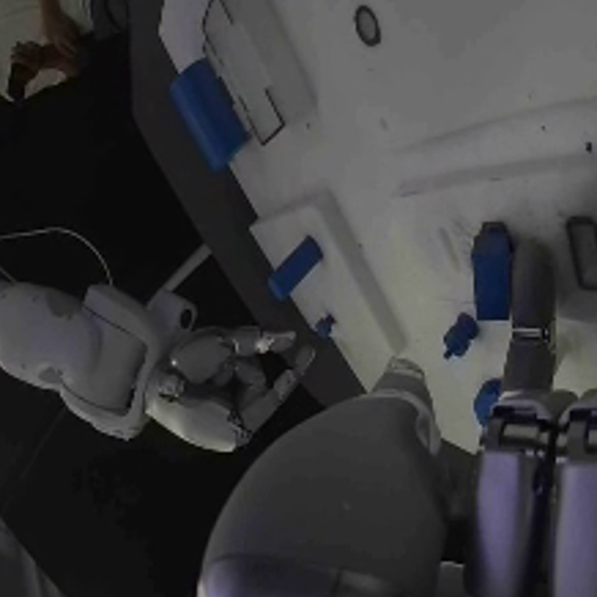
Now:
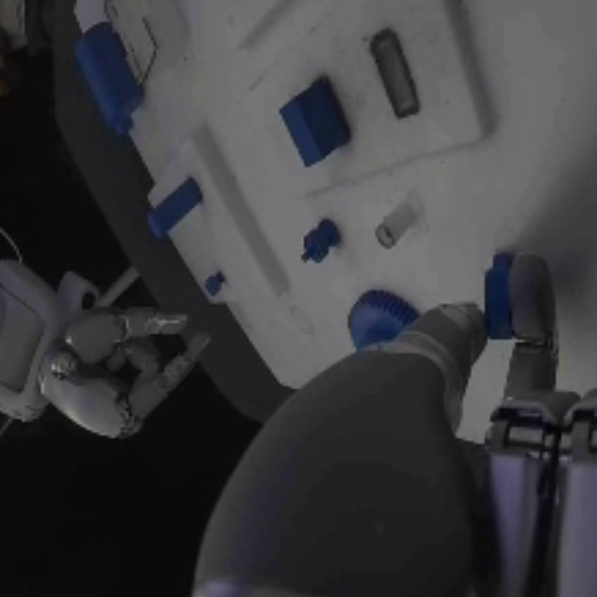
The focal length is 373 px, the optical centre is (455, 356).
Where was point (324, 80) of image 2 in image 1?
[501, 230]
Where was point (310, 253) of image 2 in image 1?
[452, 350]
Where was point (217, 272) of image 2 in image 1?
[328, 314]
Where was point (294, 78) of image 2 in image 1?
[462, 210]
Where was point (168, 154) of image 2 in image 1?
[279, 202]
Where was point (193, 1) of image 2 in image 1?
[323, 75]
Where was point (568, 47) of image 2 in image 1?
out of view
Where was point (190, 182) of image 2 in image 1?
[309, 241]
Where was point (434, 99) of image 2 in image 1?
out of view
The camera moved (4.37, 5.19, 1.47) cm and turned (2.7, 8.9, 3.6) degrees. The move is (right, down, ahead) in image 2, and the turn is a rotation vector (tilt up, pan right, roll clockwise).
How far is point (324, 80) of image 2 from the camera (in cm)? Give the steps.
Same point in image 1: (501, 230)
Lens distortion: too large to triangulate
Depth ~ 12.3 cm
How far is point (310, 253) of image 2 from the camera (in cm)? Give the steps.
Same point in image 1: (452, 350)
Lens distortion: too large to triangulate
Depth ~ 18.3 cm
